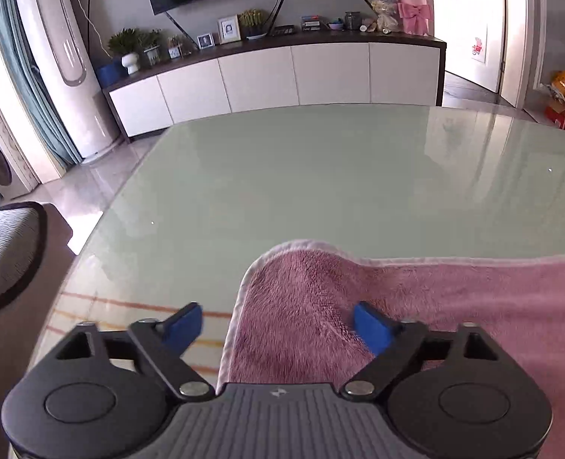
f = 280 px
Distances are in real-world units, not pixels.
### What distance is there between the spot at pixel (251, 186) and the spot at pixel (115, 92)?
1.70 meters or so.

### Could you estimate how far the spot at pixel (305, 140) is from the camera?
0.31 meters.

### Pick the farther one: the spot at pixel (307, 199) or the spot at pixel (115, 92).
Looks like the spot at pixel (115, 92).

### Distance of the spot at pixel (210, 77) from the lens?
Maybe 1.33 meters.

### Which is at less depth: the spot at pixel (102, 198) or the spot at pixel (251, 186)?
The spot at pixel (251, 186) is closer.

### Quick one: depth of the spot at pixel (169, 102)?
I'd estimate 1.44 meters.

